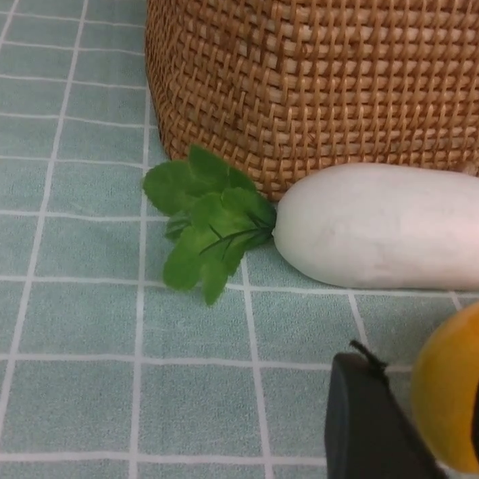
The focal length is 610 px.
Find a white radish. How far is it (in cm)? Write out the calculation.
Position in the image: (389, 226)
Opposite edges: (410, 288), (412, 167)
Apparent size = √((412 - 410)² + (288 - 167)²) = 121 px
Real size ≈ 5.3 cm
Depth = focal length × real size / apparent size = 610 × 5.3 / 121 = 26.7 cm
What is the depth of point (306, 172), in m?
0.30
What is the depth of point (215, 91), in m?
0.28
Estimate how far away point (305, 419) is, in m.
0.23
